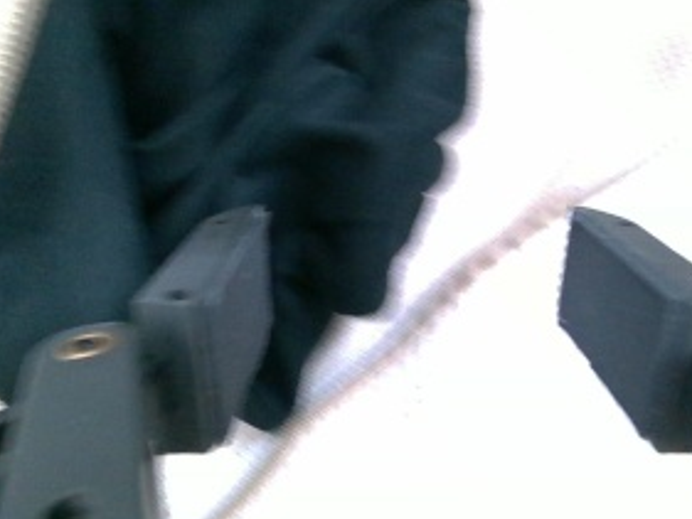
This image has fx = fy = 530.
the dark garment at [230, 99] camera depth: 115 mm
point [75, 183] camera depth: 101 mm
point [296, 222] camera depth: 119 mm
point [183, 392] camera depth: 73 mm
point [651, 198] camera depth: 170 mm
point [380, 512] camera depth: 133 mm
